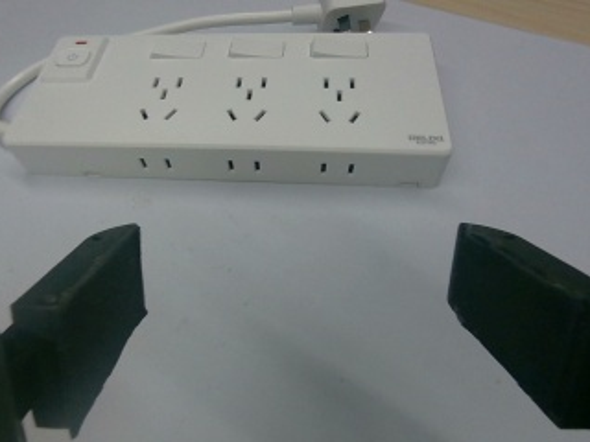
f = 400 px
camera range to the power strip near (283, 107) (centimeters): 19.2
